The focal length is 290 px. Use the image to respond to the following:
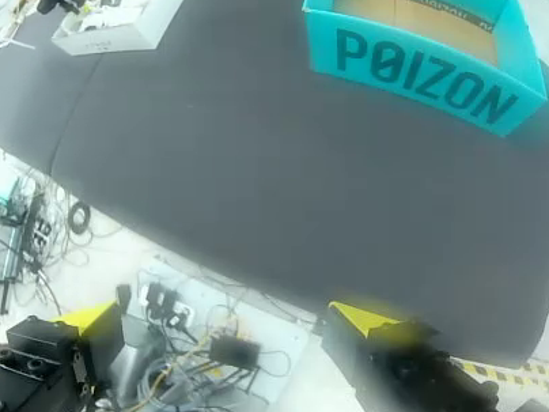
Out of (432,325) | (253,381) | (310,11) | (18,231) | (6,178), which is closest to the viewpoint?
(310,11)

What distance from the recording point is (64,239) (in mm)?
1420

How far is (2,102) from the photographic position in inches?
28.27

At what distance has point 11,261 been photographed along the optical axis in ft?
4.413

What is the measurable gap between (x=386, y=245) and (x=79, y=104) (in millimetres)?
773

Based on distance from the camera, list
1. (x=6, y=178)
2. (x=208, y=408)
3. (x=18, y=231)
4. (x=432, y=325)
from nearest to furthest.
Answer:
(x=432, y=325) < (x=208, y=408) < (x=18, y=231) < (x=6, y=178)

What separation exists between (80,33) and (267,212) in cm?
66.5

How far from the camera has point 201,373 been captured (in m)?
1.024

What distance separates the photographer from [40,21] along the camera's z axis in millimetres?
777

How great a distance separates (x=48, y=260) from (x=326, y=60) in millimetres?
1938

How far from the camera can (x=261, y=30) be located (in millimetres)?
524

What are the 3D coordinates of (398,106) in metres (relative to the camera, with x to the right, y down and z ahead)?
(0.224, -0.170, 0.451)

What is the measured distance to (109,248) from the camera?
4.447 ft

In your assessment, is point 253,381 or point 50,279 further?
point 50,279

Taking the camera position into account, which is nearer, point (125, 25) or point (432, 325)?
point (432, 325)

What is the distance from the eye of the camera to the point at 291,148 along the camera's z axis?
472 millimetres

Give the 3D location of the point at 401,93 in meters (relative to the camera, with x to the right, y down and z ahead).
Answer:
(0.232, -0.195, 0.446)

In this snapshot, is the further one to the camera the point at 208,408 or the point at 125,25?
the point at 208,408

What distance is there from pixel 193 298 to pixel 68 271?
94.2 cm

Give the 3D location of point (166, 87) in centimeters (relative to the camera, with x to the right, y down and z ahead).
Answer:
(-22.1, -25.2, 53.9)

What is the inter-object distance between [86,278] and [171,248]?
1290 millimetres

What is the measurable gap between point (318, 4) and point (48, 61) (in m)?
0.916

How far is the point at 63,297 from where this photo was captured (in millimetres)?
1369
